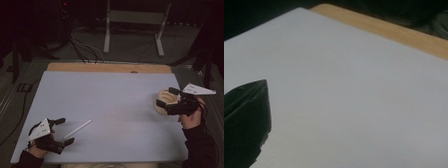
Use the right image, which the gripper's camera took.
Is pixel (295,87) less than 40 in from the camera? Yes.
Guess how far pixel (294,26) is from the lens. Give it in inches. Approx. 24.8 in.
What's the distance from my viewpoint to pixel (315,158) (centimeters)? Approx. 31.2 cm.
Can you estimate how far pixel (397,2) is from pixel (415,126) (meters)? Approx. 1.428 m.
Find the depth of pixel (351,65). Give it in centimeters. Approx. 45.5 cm.
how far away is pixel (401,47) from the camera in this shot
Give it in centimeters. Approx. 47.2 cm.
